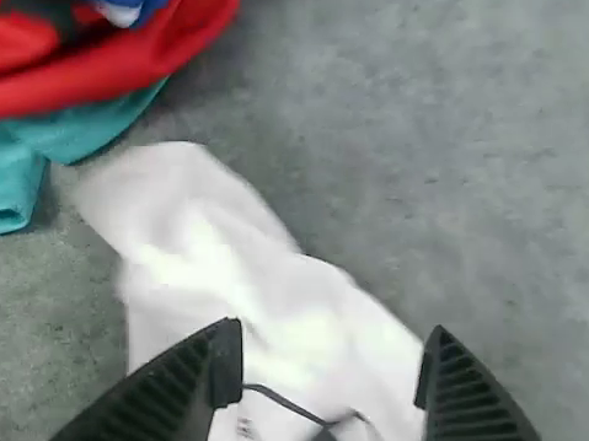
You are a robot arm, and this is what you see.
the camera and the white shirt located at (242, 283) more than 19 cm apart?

Yes.

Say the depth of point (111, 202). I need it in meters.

0.246 m.

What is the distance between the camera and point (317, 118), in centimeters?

28.1 cm.

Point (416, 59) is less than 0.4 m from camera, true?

Yes.

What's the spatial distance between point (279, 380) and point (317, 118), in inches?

5.1 in.

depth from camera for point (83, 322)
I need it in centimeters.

25.0 cm.

